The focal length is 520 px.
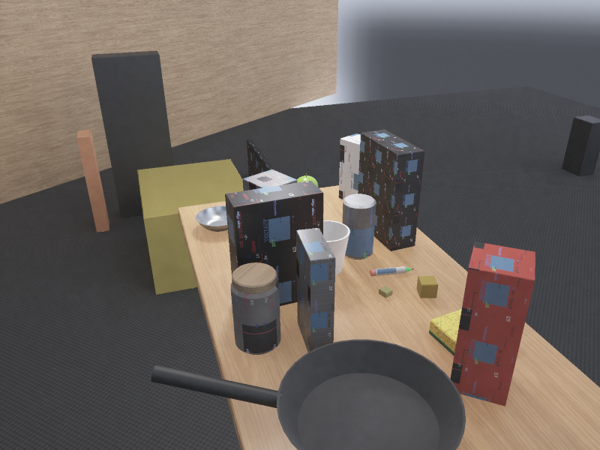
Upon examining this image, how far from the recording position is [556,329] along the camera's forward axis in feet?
7.63

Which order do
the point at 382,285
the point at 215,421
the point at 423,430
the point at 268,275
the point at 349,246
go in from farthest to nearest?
the point at 215,421 → the point at 349,246 → the point at 382,285 → the point at 268,275 → the point at 423,430

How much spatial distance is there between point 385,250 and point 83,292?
2.00 meters

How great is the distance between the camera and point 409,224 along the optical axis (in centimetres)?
108.5

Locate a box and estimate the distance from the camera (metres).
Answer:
(391, 185), 1.043 metres

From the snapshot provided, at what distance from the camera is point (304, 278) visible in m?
0.78

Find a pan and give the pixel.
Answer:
[352, 398]

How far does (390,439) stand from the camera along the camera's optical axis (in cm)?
66.7

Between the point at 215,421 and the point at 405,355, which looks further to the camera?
the point at 215,421

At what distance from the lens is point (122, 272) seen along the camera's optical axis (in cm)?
278.3

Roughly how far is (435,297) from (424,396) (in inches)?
9.99

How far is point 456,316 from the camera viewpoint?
852mm

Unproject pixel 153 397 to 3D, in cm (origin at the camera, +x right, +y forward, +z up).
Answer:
(-56.1, 198.8, -66.1)

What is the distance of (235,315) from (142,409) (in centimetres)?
136.0

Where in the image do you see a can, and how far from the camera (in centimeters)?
[359,225], 102.9 centimeters

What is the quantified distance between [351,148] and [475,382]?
67.8 cm

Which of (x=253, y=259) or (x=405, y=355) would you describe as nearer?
(x=405, y=355)

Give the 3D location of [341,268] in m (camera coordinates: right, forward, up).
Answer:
(0.082, 1.026, -0.087)

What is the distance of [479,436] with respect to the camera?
2.213 ft

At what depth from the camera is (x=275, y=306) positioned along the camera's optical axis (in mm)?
788
